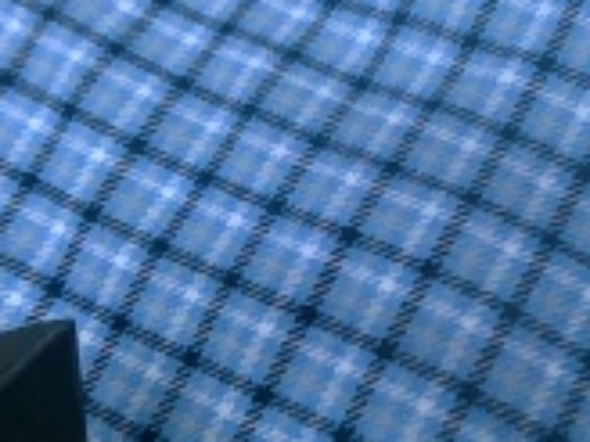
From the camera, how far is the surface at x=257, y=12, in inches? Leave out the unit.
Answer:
4.6
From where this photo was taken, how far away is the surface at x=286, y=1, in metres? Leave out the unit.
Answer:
0.117
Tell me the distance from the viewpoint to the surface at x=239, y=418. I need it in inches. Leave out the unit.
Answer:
3.6
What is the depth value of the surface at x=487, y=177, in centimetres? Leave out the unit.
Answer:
9.8
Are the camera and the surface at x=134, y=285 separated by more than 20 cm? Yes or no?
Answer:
No.
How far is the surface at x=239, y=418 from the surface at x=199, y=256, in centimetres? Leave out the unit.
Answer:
2.2
